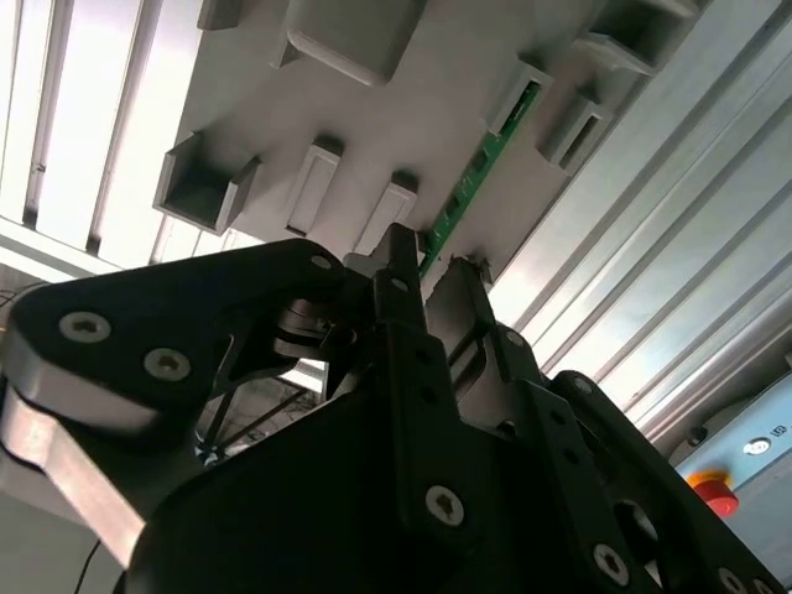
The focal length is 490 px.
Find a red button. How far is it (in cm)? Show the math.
Position in the image: (715, 494)
Endpoints: (705, 481), (733, 512)
Span in pixels = sqrt((733 - 705)^2 + (512 - 481)^2) = 42 px
Real span: about 2.9 cm
Distance from the camera = focal length * real span / span in pixels = 490 * 2.9 / 42 = 33.8 cm
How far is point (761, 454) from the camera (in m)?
0.350
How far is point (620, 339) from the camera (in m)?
0.348
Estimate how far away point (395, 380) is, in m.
0.084
